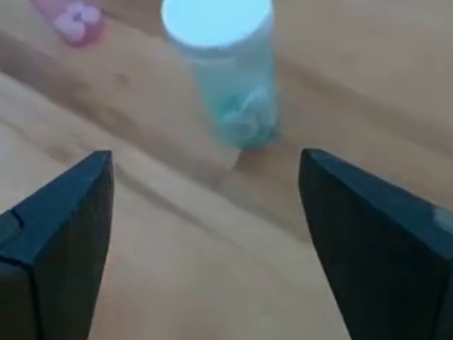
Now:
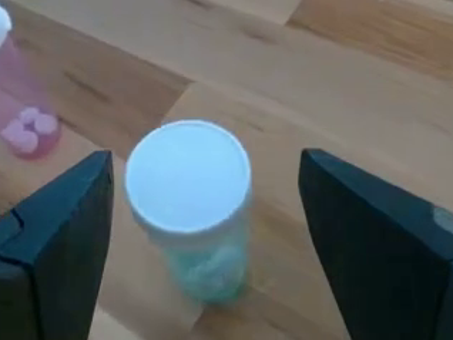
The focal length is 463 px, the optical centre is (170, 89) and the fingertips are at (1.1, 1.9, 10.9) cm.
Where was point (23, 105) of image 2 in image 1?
out of view
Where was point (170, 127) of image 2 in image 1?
out of view
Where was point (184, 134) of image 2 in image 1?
out of view
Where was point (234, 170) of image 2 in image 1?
out of view
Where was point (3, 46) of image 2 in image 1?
out of view
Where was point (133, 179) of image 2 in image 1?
[168, 12]
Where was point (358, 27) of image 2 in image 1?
out of view
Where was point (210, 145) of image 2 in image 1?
out of view
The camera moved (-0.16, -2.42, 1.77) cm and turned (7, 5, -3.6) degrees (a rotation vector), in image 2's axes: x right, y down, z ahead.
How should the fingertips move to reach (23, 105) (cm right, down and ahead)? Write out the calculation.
In image 1: out of view, so can't triangulate
Depth ≈ 15.8 cm
Right of the camera = (x − centre x) × depth / focal length = (23 − 170) × 15.8 / 463 = -5.0 cm
Down from the camera = (y − centre y) × depth / focal length = (105 − 89) × 15.8 / 463 = 0.5 cm
Offset = (right, down, depth) − fingertips = (-5.0, 0.5, 15.8) − (1.1, 1.9, 10.9) = (-6.1, -1.4, 4.9) cm
Between the fingers? no
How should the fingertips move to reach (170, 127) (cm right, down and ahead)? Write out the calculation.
In image 1: out of view, so can't triangulate
Depth ≈ 10.3 cm
Right of the camera = (x − centre x) × depth / focal length = (170 − 170) × 10.3 / 463 = 0.0 cm
Down from the camera = (y − centre y) × depth / focal length = (127 − 89) × 10.3 / 463 = 0.8 cm
Offset = (right, down, depth) − fingertips = (0.0, 0.8, 10.3) − (1.1, 1.9, 10.9) = (-1.1, -1.1, -0.6) cm
Between the fingers? maybe
